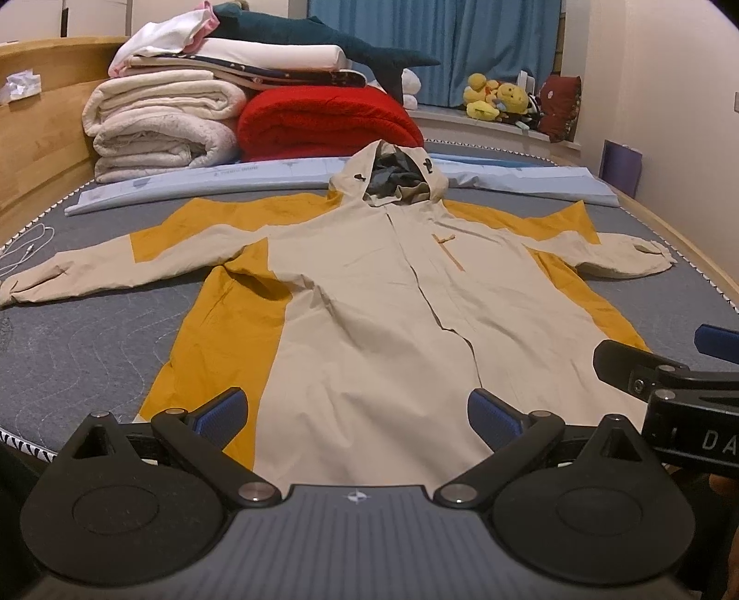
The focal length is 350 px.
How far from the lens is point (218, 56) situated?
84.6 cm

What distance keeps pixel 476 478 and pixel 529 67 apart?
2.507m

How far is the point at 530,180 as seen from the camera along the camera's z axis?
99.6cm

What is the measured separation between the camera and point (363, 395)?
0.290m

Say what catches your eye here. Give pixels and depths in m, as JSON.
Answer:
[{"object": "grey mattress", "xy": [83, 333], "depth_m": 0.360}]

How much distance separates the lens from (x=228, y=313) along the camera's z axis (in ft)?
1.281

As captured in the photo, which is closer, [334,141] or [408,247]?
[408,247]

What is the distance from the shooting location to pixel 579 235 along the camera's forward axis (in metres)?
0.606

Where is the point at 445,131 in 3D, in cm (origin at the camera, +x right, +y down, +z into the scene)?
(35.4, -77.8, 143.3)

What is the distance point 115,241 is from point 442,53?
6.868ft

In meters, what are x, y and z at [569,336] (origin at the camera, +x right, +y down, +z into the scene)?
(0.253, 0.045, 0.382)

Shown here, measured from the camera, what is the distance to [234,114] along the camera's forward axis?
3.017ft

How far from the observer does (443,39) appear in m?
1.667

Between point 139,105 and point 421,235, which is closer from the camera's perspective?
point 421,235

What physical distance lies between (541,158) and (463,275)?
1395mm

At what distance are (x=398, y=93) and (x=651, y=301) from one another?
3.436 ft

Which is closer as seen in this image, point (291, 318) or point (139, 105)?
point (291, 318)

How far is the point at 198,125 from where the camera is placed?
2.804 ft
